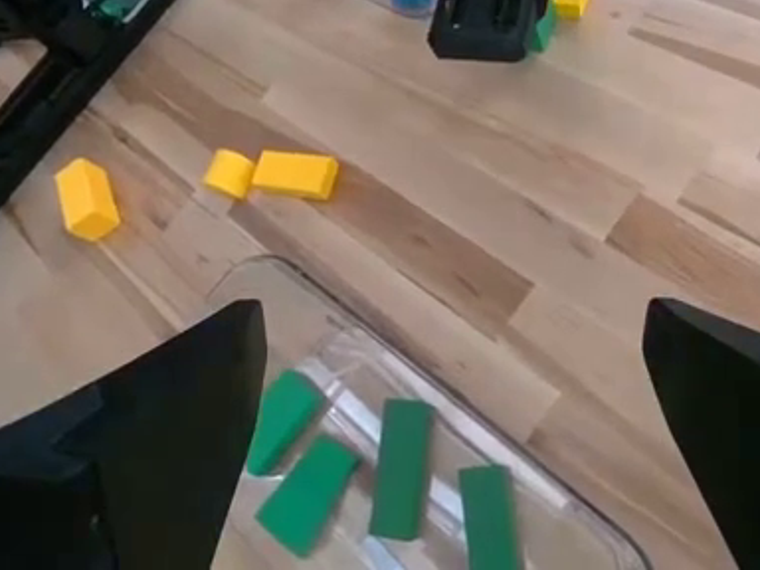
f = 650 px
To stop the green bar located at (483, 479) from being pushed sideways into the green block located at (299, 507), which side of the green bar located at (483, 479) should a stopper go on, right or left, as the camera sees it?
left
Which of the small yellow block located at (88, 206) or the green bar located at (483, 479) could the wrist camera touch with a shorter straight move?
the green bar
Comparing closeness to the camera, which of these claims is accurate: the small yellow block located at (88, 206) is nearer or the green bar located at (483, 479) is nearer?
the green bar is nearer
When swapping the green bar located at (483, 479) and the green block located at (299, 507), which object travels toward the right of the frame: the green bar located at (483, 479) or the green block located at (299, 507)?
the green block
